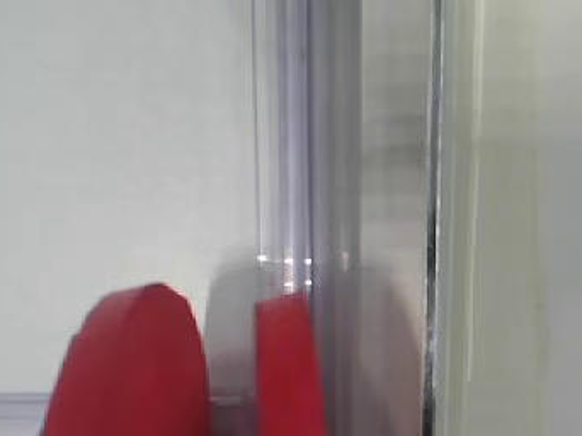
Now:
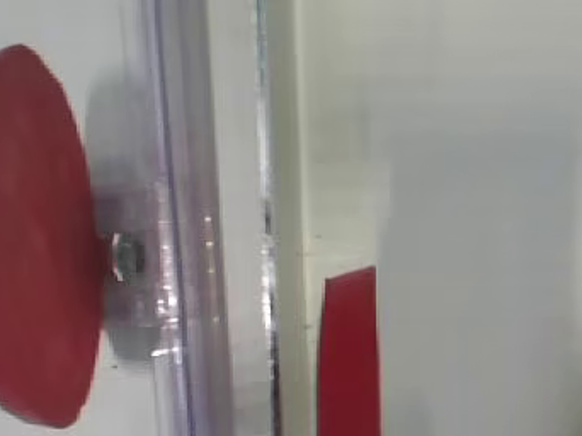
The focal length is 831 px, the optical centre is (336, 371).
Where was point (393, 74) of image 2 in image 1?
out of view
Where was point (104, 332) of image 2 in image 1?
out of view
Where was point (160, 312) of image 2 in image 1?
out of view
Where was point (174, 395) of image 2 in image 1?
out of view
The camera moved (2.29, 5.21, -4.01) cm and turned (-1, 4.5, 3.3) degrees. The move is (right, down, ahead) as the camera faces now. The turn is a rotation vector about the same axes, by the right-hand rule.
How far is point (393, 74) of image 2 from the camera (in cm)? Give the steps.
Same point in image 1: out of view, so can't triangulate
Depth by eye ≈ 22.3 cm
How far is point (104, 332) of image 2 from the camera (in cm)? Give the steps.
Same point in image 1: out of view, so can't triangulate
Depth by eye ≈ 23.5 cm
